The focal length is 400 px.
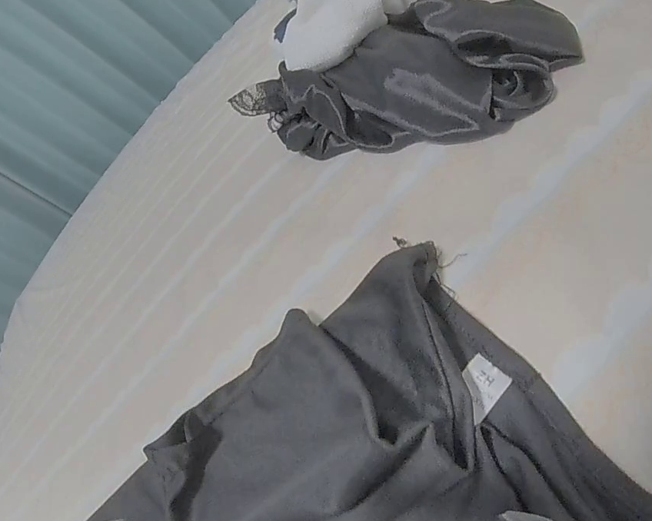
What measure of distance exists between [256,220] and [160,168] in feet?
1.357

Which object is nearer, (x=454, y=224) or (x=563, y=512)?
(x=563, y=512)

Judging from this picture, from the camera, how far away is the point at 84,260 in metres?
0.721

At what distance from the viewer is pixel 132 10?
122.6cm

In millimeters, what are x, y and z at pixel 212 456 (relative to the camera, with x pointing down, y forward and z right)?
(123, 226, -72)

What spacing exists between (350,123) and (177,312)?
223 mm

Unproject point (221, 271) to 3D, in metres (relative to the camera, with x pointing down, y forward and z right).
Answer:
(0.009, 0.341, -0.090)

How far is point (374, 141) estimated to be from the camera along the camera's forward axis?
28.9 centimetres

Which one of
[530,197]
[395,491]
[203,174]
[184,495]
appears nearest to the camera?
[395,491]

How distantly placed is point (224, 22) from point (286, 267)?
1.448 meters

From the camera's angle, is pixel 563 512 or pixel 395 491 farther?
pixel 395 491

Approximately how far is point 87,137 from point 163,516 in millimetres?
1572

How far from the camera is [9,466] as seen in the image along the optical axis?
485 mm

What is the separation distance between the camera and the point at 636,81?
0.188 m

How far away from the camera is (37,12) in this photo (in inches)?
42.83

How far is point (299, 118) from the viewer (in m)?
0.335

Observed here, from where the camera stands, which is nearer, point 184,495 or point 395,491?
point 395,491

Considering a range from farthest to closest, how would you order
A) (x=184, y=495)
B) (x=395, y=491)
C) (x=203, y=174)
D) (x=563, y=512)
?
(x=203, y=174) > (x=184, y=495) > (x=395, y=491) > (x=563, y=512)

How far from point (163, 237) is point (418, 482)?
42.8 centimetres

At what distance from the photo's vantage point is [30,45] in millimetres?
1135

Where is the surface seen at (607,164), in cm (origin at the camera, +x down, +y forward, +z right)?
(-5.1, 17.6, 13.9)

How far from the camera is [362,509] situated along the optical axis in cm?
15.2

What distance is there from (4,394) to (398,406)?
986 mm
